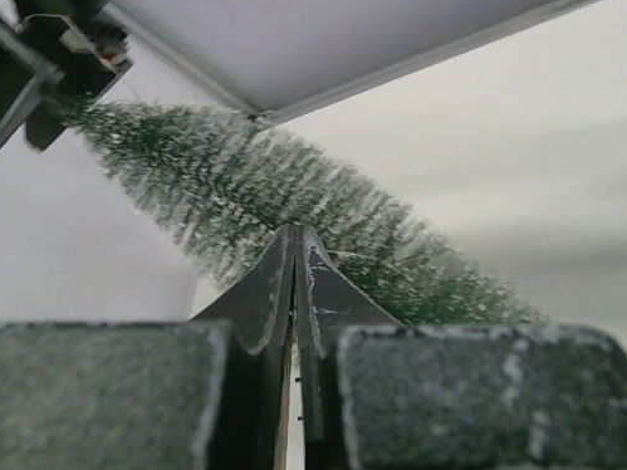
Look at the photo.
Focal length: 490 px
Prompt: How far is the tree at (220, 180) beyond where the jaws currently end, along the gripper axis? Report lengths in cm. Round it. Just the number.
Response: 4

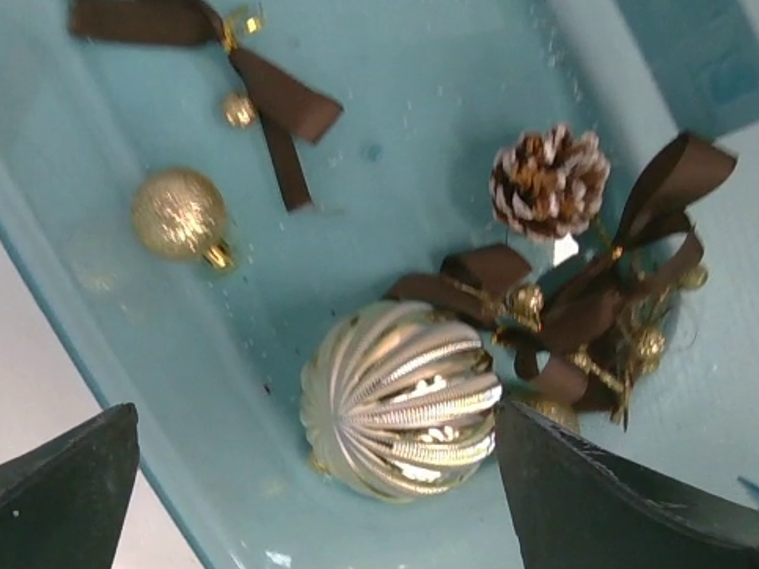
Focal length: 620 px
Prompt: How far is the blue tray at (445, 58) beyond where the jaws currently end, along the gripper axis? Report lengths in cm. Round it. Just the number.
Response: 17

